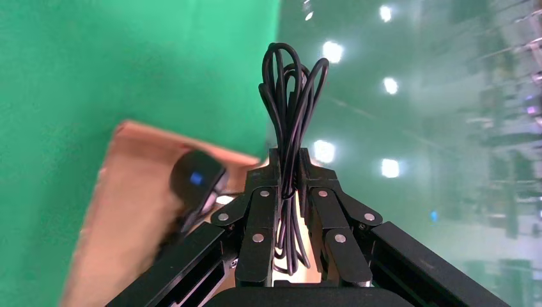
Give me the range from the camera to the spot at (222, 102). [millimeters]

424 millimeters.

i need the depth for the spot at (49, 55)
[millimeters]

303 millimeters.

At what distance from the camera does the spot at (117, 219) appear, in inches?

12.4 inches.

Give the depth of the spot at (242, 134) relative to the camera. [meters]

0.438 meters.

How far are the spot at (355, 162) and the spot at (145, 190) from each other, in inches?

16.7 inches.

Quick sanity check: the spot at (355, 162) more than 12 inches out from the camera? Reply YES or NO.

YES.

